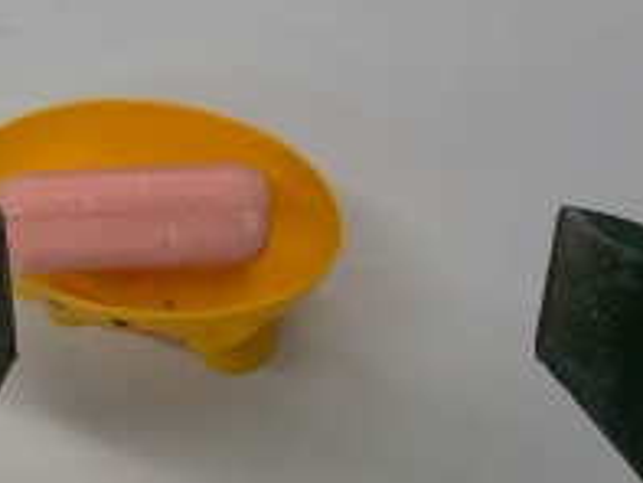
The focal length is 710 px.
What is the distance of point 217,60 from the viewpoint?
0.32 metres

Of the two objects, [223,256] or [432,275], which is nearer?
[223,256]

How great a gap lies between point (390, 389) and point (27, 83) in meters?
0.21

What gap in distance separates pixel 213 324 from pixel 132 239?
32mm

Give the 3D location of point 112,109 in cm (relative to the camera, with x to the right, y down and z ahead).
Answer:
(-7.1, -4.5, 23.2)

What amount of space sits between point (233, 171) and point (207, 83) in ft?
0.44

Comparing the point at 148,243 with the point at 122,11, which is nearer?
the point at 148,243

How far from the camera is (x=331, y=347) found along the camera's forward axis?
0.24 m

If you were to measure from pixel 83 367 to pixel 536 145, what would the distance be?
0.19 m

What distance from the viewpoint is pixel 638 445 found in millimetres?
86

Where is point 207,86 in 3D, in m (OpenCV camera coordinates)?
(-0.051, -0.069, 0.311)

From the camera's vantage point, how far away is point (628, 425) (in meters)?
0.09

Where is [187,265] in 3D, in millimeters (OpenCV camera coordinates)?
(-37, 7, 191)

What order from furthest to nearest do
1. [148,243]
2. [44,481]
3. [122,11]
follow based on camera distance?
[122,11] → [44,481] → [148,243]

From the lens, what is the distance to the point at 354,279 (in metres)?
0.26

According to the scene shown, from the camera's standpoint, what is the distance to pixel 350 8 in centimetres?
33.6

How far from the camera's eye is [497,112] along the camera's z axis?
29.9 centimetres

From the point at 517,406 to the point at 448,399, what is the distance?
0.068 ft

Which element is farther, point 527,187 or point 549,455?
point 527,187

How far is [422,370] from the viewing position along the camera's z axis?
239 mm

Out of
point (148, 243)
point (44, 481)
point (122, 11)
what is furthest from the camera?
point (122, 11)

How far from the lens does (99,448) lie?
22.4 cm
